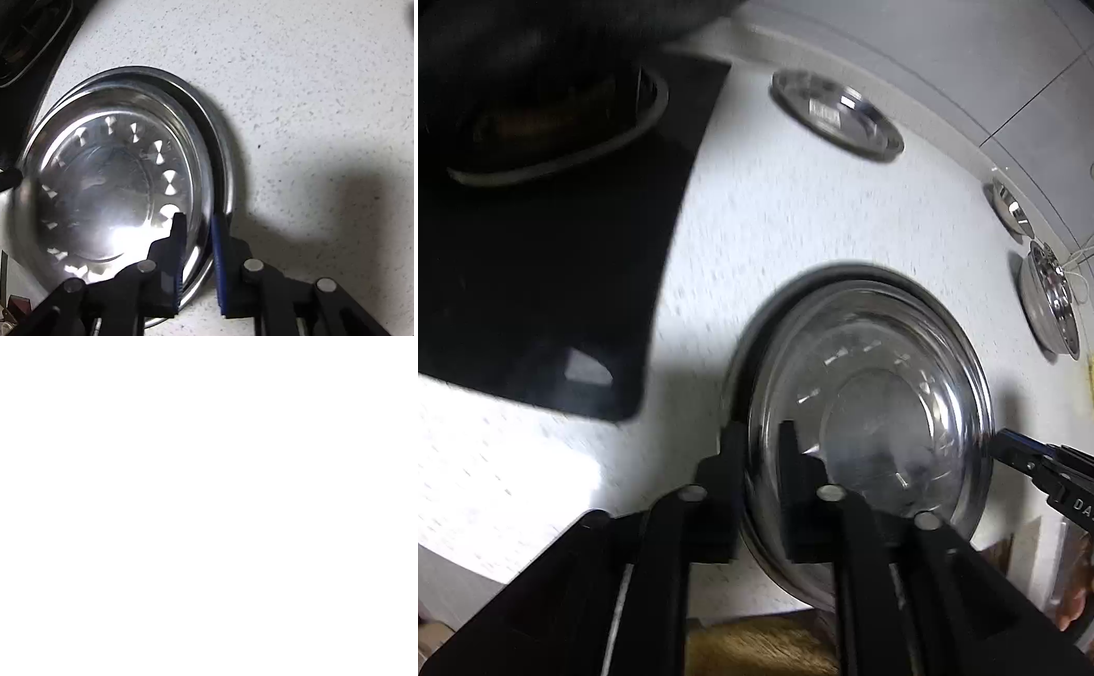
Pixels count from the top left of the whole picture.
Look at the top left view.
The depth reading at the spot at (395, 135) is 13.7 cm.
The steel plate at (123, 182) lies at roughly 15.9 cm from the camera.
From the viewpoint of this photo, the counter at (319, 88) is 16.0 cm away.
